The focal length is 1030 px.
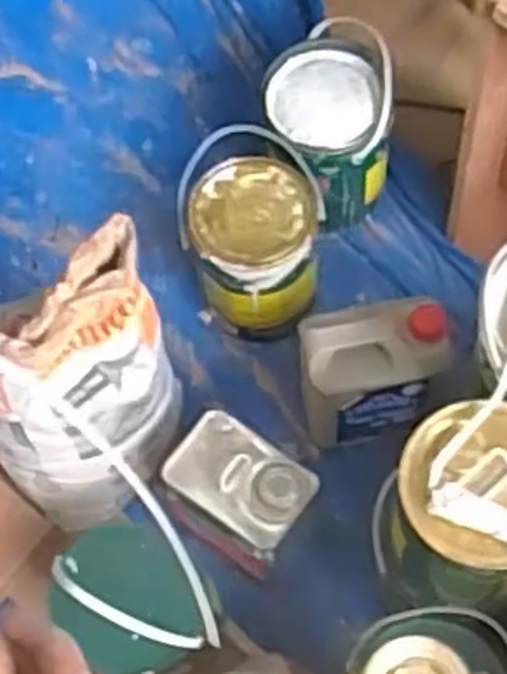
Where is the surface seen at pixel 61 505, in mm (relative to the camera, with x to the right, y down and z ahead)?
(-265, 234, 1422)

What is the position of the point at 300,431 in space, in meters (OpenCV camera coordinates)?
(0.070, 0.140, 1.529)

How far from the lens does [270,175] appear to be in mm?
1438

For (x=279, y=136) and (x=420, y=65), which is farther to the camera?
(x=420, y=65)

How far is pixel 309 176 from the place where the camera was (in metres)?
1.449

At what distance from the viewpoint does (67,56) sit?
6.261ft

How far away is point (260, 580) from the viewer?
1.411m

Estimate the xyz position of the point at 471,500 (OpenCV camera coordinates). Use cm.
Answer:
(20.3, 15.2, 94.5)

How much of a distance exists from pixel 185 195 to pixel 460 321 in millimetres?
448

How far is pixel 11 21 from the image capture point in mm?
1954

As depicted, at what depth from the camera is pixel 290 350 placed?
157.2 centimetres

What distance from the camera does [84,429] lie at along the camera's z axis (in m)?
1.209

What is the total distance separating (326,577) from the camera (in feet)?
4.586

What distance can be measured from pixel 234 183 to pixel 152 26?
0.636m

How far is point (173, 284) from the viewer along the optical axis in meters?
1.644

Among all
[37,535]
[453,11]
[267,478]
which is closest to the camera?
[267,478]

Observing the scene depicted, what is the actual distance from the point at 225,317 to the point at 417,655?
74.3cm

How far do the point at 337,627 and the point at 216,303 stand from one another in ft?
1.736

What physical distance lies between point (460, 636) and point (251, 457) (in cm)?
32.3

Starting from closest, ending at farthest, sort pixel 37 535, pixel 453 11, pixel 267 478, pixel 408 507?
1. pixel 408 507
2. pixel 267 478
3. pixel 37 535
4. pixel 453 11

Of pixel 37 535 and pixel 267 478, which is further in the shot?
pixel 37 535

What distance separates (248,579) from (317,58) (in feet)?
2.432

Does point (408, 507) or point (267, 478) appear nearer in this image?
point (408, 507)
